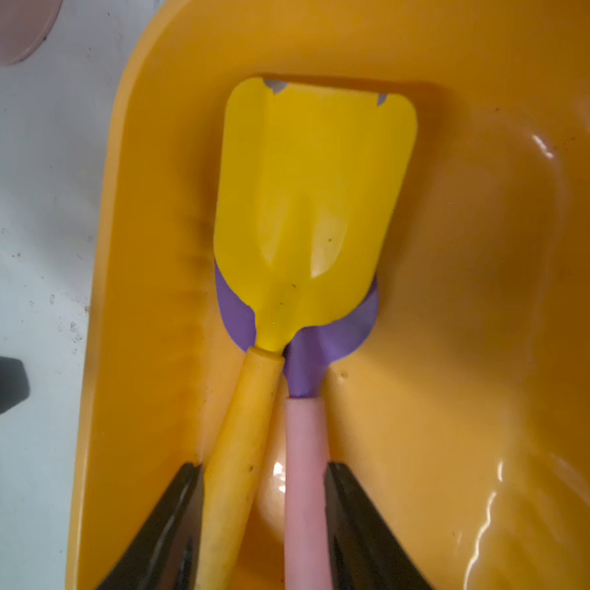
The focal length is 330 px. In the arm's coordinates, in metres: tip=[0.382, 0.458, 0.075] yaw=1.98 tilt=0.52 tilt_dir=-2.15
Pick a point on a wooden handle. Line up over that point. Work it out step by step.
Wooden handle: at (232, 468)
Spot straight below the gripper: (287, 422)
Gap right in the picture ~ -0.020 m
Gap up in the picture ~ -0.015 m
Picture right, in the arm's axes = (cos(yaw), sin(yaw)) = (cos(1.98), sin(1.98)) = (-0.398, 0.917)
Picture up, in the arm's axes = (-sin(yaw), cos(yaw)) = (-0.917, -0.398)
Move = gap right * picture right + gap up * picture up = -0.020 * (-0.398, 0.917) + (-0.015) * (-0.917, -0.398) = (0.022, -0.012) m
New position = tip + move = (0.382, 0.458) + (0.022, -0.012) = (0.404, 0.446) m
Length of the move = sqrt(0.022**2 + (-0.012)**2) = 0.025 m
Lined up to begin with (within 0.02 m)? 0.025 >= 0.02, so no
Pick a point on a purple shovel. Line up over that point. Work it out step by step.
Purple shovel: at (321, 345)
Spot straight below the gripper: (287, 422)
Gap right in the picture ~ 0.013 m
Gap up in the picture ~ 0.029 m
Picture right, in the arm's axes = (cos(yaw), sin(yaw)) = (cos(1.98), sin(1.98)) = (-0.398, 0.917)
Picture up, in the arm's axes = (-sin(yaw), cos(yaw)) = (-0.917, -0.398)
Move = gap right * picture right + gap up * picture up = 0.013 * (-0.398, 0.917) + 0.029 * (-0.917, -0.398) = (-0.032, 0.000) m
New position = tip + move = (0.382, 0.458) + (-0.032, 0.000) = (0.350, 0.458) m
Length of the move = sqrt((-0.032)**2 + 0.000**2) = 0.032 m
Lined up to begin with (within 0.02 m)? 0.032 >= 0.02, so no
